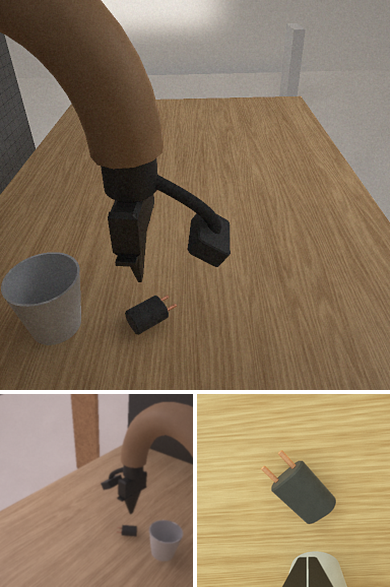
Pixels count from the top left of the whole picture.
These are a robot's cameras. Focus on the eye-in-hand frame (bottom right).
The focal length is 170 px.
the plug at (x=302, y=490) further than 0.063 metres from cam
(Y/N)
Y
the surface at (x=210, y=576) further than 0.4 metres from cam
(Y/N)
N
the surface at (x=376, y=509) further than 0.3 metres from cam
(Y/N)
N
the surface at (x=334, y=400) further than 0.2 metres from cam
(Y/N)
N
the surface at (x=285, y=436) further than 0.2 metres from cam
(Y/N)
N
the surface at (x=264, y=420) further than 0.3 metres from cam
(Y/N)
N
